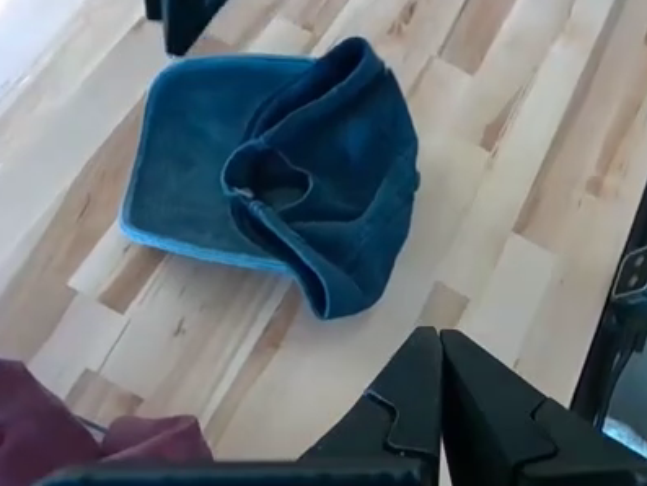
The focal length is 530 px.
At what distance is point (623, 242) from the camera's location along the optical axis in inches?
16.60

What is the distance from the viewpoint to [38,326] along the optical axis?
377mm

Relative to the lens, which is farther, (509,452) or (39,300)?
(39,300)

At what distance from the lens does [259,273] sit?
39.8 centimetres

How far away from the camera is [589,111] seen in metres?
0.46

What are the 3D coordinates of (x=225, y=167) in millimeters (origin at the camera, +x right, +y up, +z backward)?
(-68, 54, -394)

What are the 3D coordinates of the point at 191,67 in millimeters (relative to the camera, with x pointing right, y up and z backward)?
(-95, 129, -411)

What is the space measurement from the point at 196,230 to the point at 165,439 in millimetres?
188

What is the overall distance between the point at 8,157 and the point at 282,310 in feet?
0.74

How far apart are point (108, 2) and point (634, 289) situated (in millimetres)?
479

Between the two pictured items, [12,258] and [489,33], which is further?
[489,33]

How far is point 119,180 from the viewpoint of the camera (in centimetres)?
41.6

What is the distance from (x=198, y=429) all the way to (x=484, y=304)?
0.809 ft

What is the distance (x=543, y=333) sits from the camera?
0.39 metres

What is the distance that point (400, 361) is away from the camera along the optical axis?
0.09 m

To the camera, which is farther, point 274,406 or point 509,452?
point 274,406

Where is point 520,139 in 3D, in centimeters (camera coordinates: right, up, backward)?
(17.4, 9.1, -44.9)

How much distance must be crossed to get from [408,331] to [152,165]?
22.4 cm

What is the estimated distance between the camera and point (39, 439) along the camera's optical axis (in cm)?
21.9

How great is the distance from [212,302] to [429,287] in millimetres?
160

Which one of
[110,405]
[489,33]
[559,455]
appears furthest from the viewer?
[489,33]

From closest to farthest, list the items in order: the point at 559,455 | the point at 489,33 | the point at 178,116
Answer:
the point at 559,455
the point at 178,116
the point at 489,33

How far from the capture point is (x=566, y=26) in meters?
0.49
